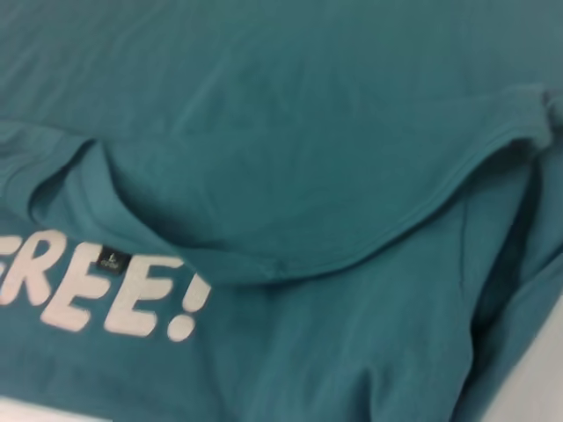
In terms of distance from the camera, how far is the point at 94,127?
36.6cm

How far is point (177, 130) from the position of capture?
341mm

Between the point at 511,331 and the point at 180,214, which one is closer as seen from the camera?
the point at 511,331

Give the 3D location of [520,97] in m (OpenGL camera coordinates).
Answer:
(0.121, 0.060, -0.280)

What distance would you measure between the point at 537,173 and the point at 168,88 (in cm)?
23.8

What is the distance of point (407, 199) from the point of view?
0.877ft

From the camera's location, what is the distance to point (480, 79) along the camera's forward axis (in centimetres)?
29.4

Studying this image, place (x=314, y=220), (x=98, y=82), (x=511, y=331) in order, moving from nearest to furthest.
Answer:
(x=511, y=331)
(x=314, y=220)
(x=98, y=82)

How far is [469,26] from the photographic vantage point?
317 mm

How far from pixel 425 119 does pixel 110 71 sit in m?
0.235

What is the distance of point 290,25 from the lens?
364mm

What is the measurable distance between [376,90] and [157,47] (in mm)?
176

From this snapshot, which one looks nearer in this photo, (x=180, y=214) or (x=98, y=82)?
(x=180, y=214)

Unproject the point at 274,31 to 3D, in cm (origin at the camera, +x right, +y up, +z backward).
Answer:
(-0.9, 12.4, -36.5)

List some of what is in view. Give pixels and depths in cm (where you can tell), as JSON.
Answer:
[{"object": "shirt", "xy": [290, 132], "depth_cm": 31.0}, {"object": "letters", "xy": [98, 285]}]

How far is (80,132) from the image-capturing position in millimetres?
367

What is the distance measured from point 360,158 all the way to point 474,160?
0.058 meters

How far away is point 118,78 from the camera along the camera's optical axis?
1.271 feet
